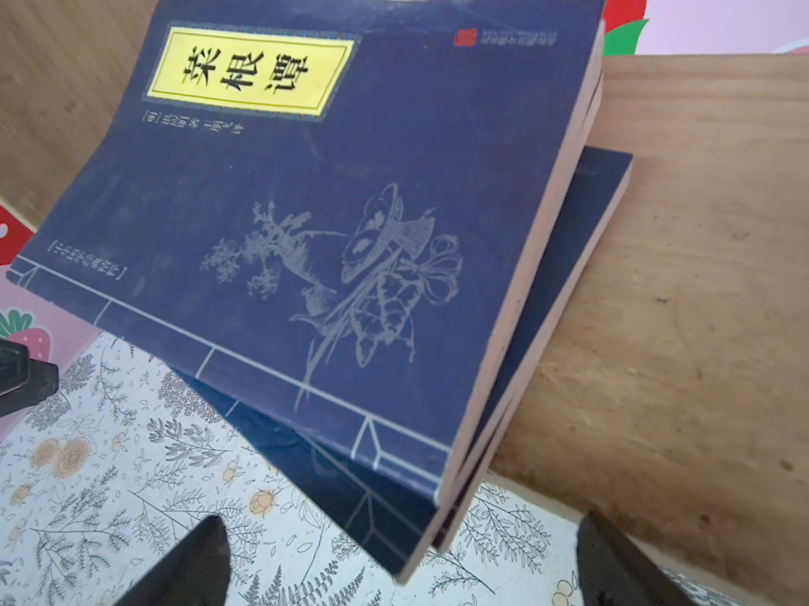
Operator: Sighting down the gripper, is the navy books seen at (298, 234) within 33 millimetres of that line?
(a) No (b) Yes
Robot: a
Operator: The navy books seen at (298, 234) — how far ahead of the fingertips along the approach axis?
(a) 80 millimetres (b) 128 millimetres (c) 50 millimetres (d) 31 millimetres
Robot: c
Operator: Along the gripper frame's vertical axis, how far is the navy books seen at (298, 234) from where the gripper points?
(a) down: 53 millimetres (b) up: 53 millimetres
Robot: b
